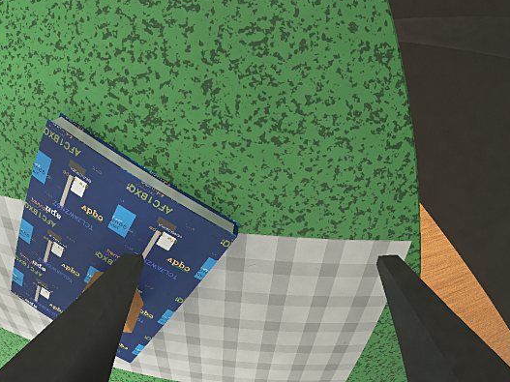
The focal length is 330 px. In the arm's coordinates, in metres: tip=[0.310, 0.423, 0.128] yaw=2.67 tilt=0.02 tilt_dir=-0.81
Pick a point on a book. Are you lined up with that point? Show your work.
Book: at (108, 220)
Going straight down, the gripper lands at: (263, 152)
Offset right in the image ≈ -0.098 m
Offset up in the image ≈ -0.041 m
Image right, in the arm's axes = (cos(yaw), sin(yaw)) = (cos(2.67), sin(2.67)) = (-0.891, 0.454)
Image up, in the arm's axes = (-sin(yaw), cos(yaw)) = (-0.454, -0.891)
Move = offset right × image right + offset up × image up = -0.098 × (-0.891, 0.454) + (-0.041) × (-0.454, -0.891) = (0.106, -0.008) m
New position = tip + move = (0.310, 0.423) + (0.106, -0.008) = (0.416, 0.415) m
Distance to move = √(0.106² + (-0.008)²) = 0.106 m
Lined up (within 0.02 m)? 0.106 ≥ 0.02, so no
